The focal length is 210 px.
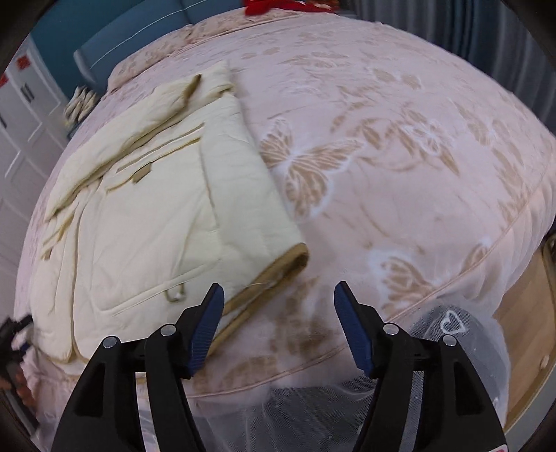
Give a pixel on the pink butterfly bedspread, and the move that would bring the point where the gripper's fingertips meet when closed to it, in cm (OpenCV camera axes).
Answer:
(399,167), offset (10.8, -9.7, 3.7)

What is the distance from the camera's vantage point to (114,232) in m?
0.170

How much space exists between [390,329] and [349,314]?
0.85 inches

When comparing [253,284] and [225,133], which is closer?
[253,284]

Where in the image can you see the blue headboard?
(114,45)

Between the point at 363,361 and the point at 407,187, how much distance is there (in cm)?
14.6

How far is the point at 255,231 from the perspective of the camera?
13.4 centimetres

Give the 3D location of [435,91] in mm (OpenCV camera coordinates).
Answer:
(259, -237, 225)

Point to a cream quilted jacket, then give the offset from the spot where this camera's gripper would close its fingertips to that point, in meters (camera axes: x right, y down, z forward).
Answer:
(149,215), offset (-0.116, -0.053, 0.037)

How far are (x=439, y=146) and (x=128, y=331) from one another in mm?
340

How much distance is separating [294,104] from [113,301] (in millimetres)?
300

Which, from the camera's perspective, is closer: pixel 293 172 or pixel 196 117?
pixel 293 172

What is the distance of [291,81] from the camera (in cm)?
28.8

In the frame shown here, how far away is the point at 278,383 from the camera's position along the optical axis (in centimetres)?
11.9

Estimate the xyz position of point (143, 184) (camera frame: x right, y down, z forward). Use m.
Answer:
(-0.143, -0.053, 0.190)

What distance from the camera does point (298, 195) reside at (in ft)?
0.571

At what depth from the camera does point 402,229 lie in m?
0.143

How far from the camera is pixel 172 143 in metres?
0.218

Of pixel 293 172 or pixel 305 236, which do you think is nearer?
pixel 305 236

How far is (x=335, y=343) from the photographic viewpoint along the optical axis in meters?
0.124
